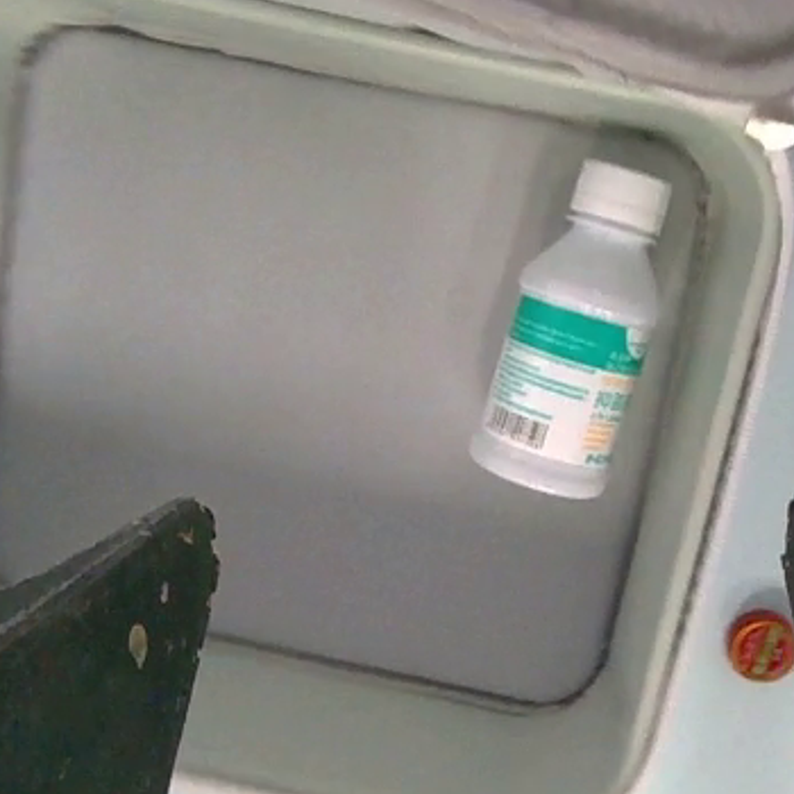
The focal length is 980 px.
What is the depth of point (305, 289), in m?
0.337
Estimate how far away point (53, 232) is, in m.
0.337
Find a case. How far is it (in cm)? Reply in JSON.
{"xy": [234, 96], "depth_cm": 32.7}
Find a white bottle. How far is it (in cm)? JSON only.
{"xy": [588, 293], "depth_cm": 29.0}
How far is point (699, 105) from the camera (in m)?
0.245
